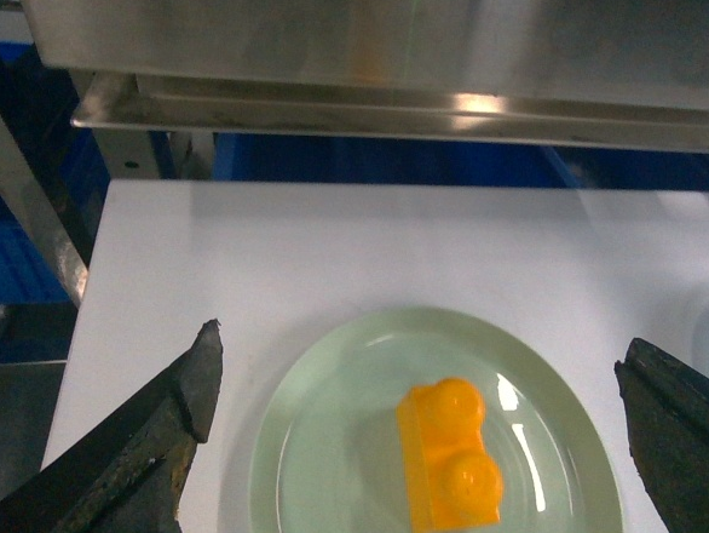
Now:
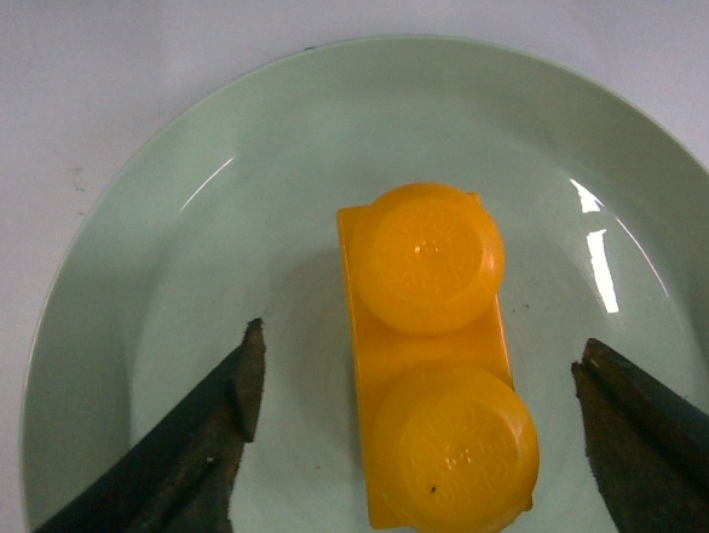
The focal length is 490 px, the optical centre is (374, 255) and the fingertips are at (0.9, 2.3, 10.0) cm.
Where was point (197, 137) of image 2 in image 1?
[326, 348]
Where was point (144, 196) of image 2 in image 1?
[300, 376]
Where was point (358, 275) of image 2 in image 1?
[433, 411]
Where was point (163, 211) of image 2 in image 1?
[305, 384]
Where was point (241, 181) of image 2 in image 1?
[341, 370]
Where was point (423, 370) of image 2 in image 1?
[454, 454]
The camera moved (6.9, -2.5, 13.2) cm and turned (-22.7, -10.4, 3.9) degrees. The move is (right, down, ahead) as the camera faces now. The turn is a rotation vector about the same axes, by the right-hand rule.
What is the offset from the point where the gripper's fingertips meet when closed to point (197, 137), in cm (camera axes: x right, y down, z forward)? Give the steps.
In image 1: (326, 348)
Lens distortion: small
Without the rotation = (326, 348) rotated by (22.7, 10.4, -3.9) degrees = (416, 151)
Shift in x = 416 - 197 = 219 px
Pixels from centre = 416 - 374 = 42 px
Depth = (focal length * move right - pixels from centre * move ahead) / shift = (490 * 6.9 - 42 * 13.2) / 219 = (3381 - 554.4) / 219 = 2826.6 / 219 = 12.9 cm
Right of the camera = (x - centre x) * depth / focal length = (197 - 374) * 12.9 / 490 = -4.7 cm
Down from the camera = (y - centre y) * depth / focal length = (137 - 255) * 12.9 / 490 = -3.1 cm
From the fingertips = (right, down, depth) - fingertips = (-4.7, -3.1, 12.9) - (0.9, 2.3, 10.0) = (-5.6, -5.4, 2.9) cm
Between the fingers? no
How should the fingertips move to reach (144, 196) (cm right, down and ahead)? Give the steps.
In image 1: (300, 376)
Lens distortion: small
Without the rotation = (300, 376) rotated by (22.7, 10.4, -3.9) degrees = (393, 180)
Shift in x = 393 - 144 = 249 px
Pixels from centre = 393 - 374 = 19 px
Depth = (focal length * move right - pixels from centre * move ahead) / shift = (490 * 6.9 - 19 * 13.2) / 249 = (3381 - 250.8) / 249 = 3130.2 / 249 = 12.6 cm
Right of the camera = (x - centre x) * depth / focal length = (144 - 374) * 12.6 / 490 = -5.9 cm
Down from the camera = (y - centre y) * depth / focal length = (196 - 255) * 12.6 / 490 = -1.5 cm
From the fingertips = (right, down, depth) - fingertips = (-5.9, -1.5, 12.6) - (0.9, 2.3, 10.0) = (-6.8, -3.8, 2.6) cm
Between the fingers? no
